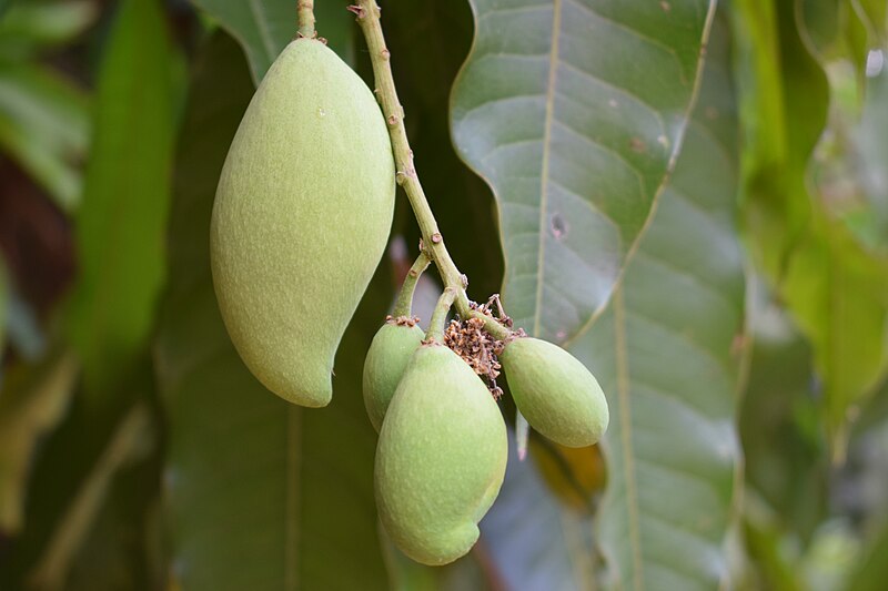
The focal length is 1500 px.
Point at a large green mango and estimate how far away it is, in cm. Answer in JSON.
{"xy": [301, 218], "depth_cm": 43.5}
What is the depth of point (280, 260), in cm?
43.4
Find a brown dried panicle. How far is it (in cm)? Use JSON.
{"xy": [476, 349], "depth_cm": 44.3}
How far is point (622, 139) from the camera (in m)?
0.612
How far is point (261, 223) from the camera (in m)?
0.436
